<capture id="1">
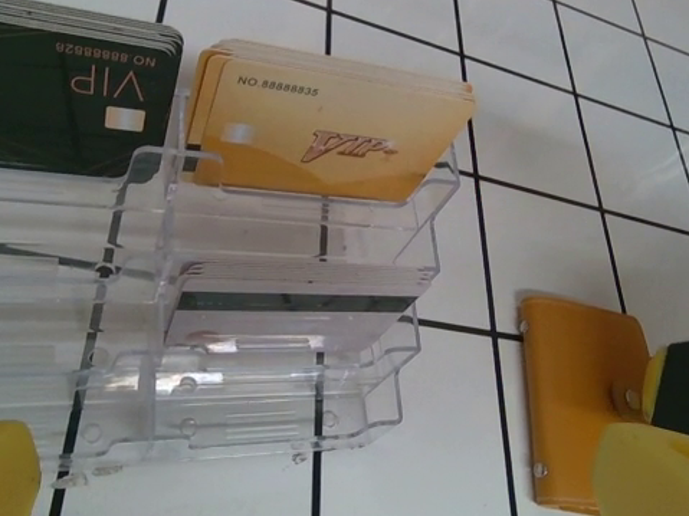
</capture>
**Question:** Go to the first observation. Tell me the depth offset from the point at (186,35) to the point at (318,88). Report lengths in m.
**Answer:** -0.134

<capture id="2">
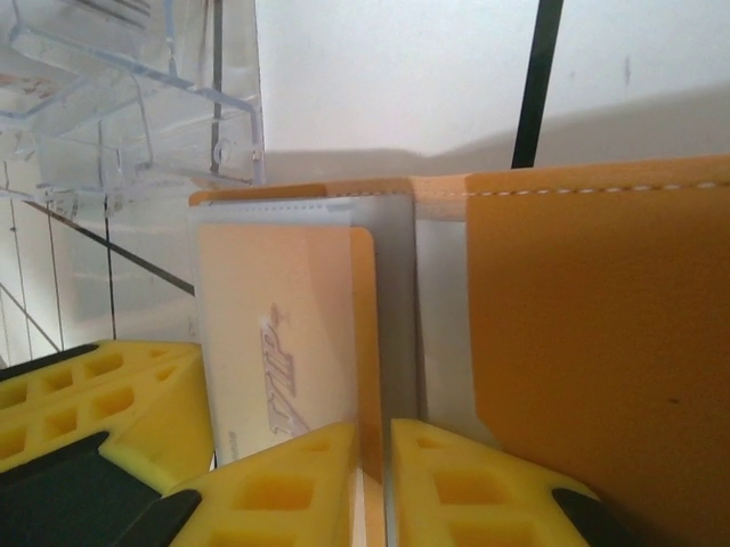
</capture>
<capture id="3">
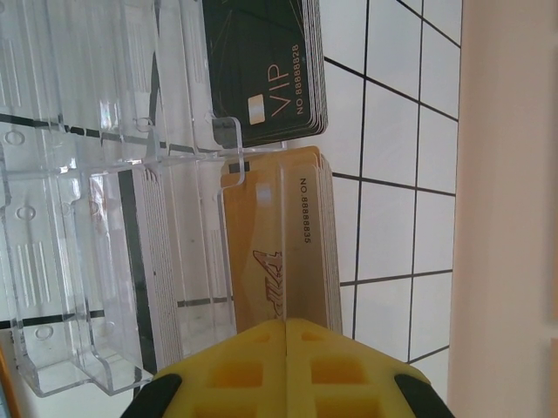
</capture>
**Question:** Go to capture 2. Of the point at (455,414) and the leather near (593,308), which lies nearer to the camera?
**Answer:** leather near (593,308)

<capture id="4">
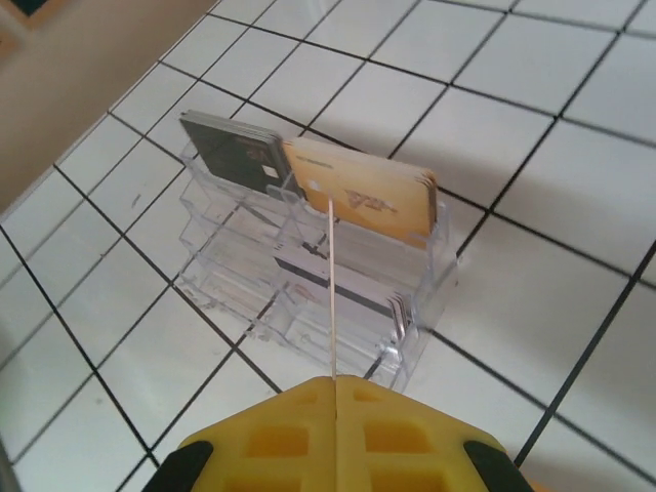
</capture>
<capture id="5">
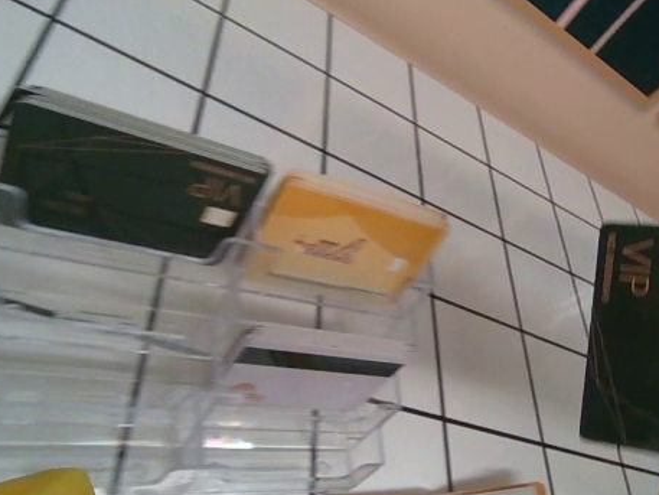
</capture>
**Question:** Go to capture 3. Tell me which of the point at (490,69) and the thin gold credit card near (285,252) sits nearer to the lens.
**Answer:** thin gold credit card near (285,252)

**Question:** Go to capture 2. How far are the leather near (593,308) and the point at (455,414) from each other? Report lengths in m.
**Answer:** 0.037

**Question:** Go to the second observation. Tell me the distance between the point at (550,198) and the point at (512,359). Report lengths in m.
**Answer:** 0.026

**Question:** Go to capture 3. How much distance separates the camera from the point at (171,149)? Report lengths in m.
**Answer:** 0.213

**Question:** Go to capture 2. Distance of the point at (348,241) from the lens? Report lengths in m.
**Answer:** 0.085

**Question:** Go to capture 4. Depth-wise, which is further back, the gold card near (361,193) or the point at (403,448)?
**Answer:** gold card near (361,193)

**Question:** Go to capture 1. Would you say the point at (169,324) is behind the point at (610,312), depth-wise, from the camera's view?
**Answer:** no

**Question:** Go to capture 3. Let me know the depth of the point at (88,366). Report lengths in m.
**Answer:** 0.187

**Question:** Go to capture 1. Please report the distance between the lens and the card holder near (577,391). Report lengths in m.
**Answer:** 0.299

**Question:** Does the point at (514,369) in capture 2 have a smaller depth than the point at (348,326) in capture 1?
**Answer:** yes

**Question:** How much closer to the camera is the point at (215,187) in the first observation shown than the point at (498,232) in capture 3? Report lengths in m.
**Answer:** 0.244

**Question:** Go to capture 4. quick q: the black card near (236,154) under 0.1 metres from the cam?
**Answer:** no

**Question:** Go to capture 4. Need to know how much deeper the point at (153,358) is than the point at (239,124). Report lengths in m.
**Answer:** 0.090

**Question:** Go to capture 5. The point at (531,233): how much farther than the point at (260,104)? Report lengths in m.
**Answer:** 0.126

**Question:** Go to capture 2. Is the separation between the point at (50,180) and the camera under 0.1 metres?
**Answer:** no

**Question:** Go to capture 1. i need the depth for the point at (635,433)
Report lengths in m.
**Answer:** 0.089

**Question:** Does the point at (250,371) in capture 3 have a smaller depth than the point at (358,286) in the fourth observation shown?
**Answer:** yes

